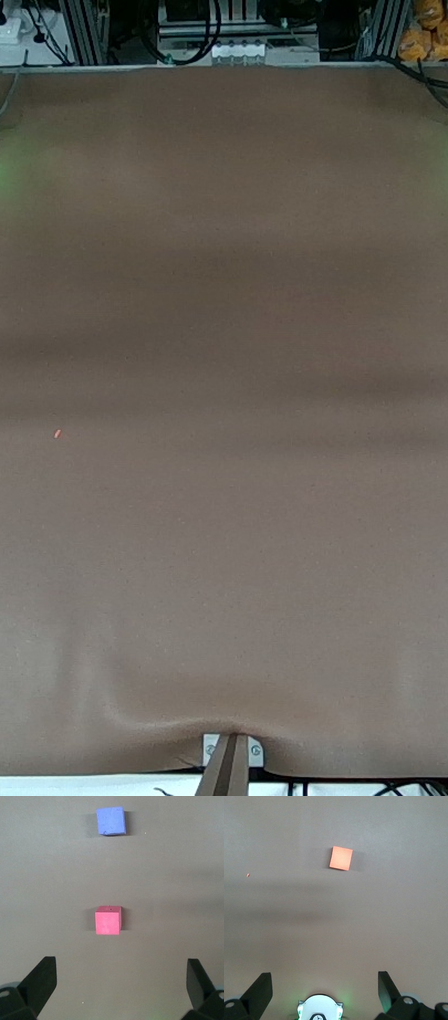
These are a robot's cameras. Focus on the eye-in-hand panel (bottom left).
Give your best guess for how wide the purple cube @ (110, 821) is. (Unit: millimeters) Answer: 64 mm
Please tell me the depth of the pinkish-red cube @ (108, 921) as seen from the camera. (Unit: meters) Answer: 0.56 m
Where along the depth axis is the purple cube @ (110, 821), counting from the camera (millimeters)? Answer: 516 mm
